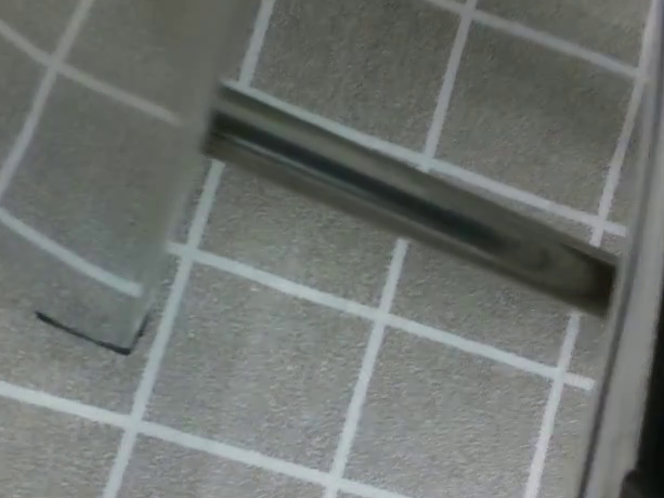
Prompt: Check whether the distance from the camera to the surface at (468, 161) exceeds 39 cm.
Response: No

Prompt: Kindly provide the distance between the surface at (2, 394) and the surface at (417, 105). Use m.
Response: Straight line: 0.122 m.

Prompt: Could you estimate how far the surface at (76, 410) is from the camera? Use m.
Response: The surface at (76, 410) sits about 0.217 m away.

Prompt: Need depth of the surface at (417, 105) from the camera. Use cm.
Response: I'd say 25.1 cm.

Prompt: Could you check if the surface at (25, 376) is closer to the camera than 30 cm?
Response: Yes

